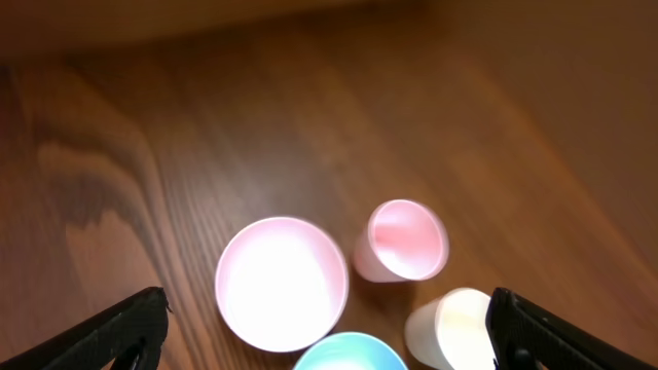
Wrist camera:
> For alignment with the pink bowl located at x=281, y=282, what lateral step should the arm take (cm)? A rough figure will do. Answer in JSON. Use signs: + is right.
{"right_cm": -5}
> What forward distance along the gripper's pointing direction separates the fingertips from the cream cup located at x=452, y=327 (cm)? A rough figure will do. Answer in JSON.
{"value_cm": 14}
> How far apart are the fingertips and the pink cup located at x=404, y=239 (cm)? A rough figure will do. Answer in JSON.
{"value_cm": 28}
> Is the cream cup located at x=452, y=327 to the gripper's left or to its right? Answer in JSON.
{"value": "right"}
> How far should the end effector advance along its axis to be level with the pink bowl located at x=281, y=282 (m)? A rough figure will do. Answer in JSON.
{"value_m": 0.19}
